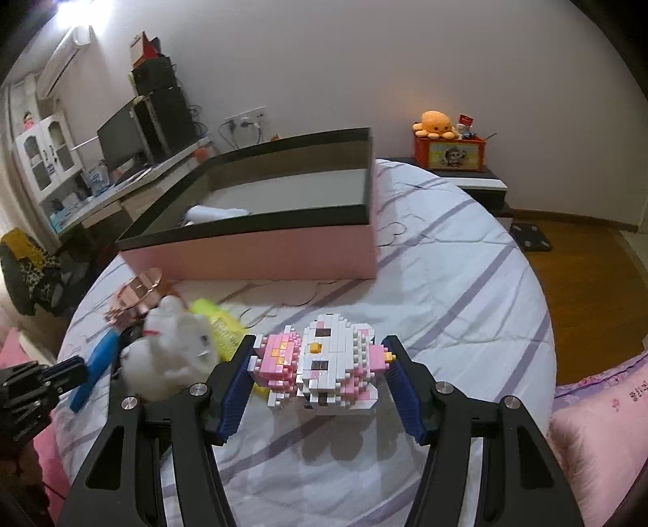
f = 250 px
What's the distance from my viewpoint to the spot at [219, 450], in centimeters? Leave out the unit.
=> 10.6
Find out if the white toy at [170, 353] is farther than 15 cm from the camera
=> No
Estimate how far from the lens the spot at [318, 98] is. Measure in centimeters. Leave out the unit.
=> 100.0
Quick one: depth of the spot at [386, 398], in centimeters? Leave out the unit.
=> 11.3
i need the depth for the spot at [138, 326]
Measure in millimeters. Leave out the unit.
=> 174
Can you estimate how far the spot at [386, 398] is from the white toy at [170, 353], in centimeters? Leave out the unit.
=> 11.4
